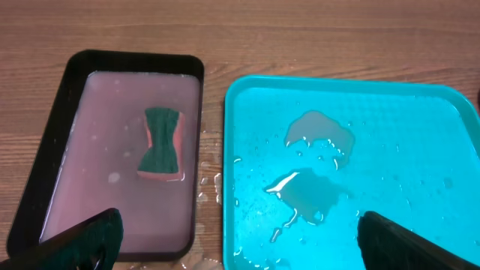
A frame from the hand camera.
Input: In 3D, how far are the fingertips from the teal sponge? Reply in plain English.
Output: Straight-line range from the fingertips to the teal sponge: 9.2 inches.
